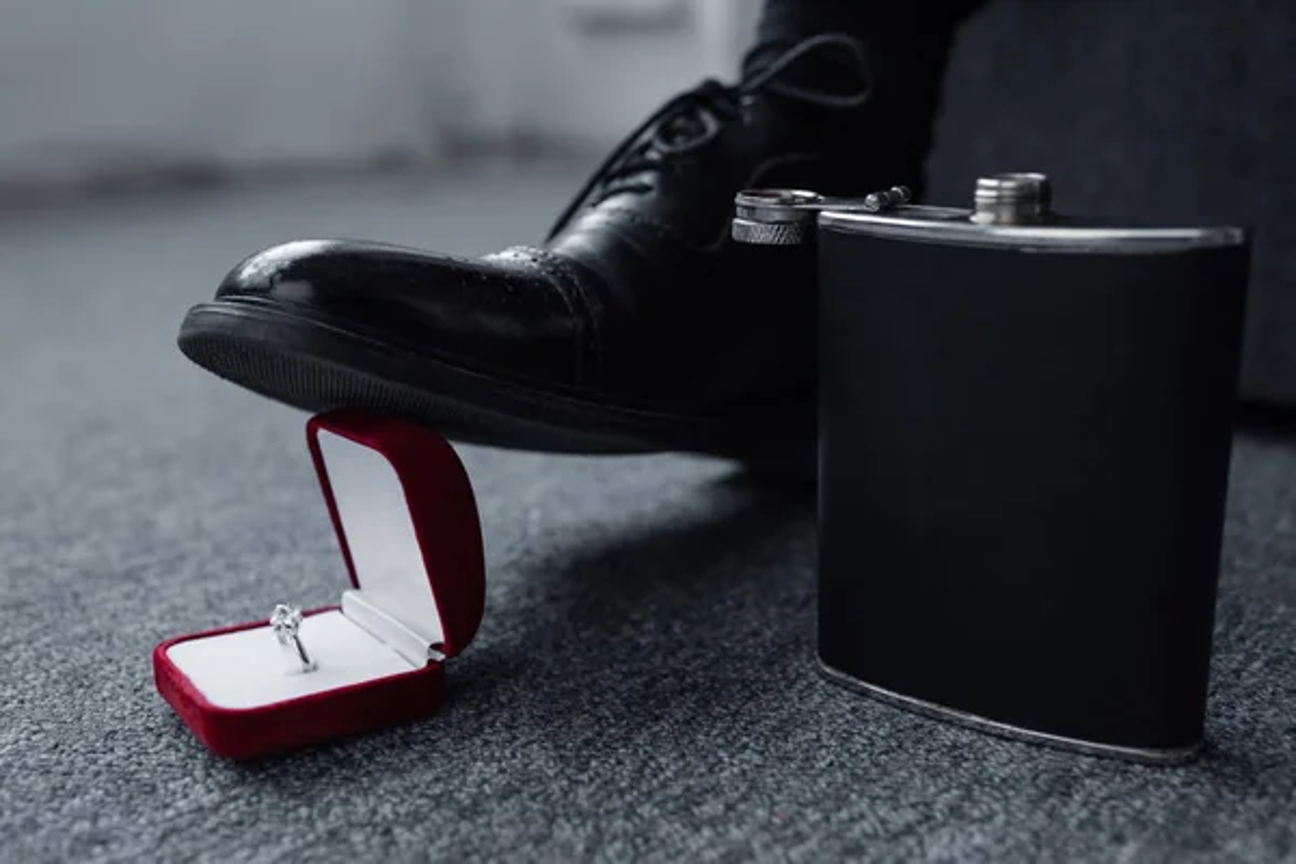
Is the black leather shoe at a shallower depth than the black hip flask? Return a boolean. False
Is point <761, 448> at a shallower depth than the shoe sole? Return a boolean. False
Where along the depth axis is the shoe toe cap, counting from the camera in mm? 553 millimetres.
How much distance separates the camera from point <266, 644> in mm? 555 millimetres.
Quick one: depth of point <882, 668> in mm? 543 millimetres.
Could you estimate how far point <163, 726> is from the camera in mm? 535 millimetres.
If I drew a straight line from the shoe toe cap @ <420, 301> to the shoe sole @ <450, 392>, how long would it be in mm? 25 millimetres.
